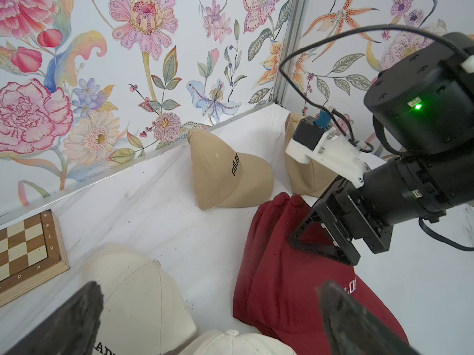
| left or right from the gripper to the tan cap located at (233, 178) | Right |
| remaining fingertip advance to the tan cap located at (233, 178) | 13.9 in |
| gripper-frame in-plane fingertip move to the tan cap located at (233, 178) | Right by 1.8 in, then down by 5.7 in |
